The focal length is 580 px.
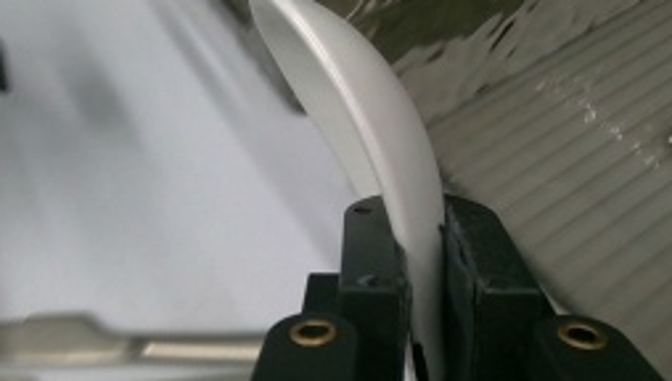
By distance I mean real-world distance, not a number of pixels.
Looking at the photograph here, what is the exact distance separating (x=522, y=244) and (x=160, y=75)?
212mm

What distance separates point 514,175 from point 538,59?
75mm

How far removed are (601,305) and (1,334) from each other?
9.46 inches

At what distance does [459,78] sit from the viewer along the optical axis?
0.267m

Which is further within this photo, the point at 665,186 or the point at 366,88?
the point at 665,186

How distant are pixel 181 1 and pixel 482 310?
334 mm

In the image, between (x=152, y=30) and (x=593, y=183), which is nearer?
(x=593, y=183)

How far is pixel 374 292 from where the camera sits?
73mm

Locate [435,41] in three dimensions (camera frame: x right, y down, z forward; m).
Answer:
(0.042, -0.063, 0.244)

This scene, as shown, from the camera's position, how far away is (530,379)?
0.068 meters

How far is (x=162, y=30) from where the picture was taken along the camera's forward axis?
13.48 inches

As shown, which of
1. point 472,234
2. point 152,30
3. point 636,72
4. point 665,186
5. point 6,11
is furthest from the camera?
point 6,11

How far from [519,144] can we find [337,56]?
17.3 cm

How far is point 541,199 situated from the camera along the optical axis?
0.242 meters

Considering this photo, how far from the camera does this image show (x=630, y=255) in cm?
22.3

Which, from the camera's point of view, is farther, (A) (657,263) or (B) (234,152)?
(B) (234,152)

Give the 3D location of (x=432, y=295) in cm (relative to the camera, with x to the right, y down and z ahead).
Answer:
(1.5, 1.6, 9.0)

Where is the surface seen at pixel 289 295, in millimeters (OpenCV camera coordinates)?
(-18, 42, 233)

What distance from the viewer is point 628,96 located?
0.268 metres

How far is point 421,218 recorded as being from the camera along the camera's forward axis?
0.095 metres

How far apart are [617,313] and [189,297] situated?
168 millimetres

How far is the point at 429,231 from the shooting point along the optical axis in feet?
0.312

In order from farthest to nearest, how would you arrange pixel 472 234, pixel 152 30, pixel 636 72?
1. pixel 152 30
2. pixel 636 72
3. pixel 472 234
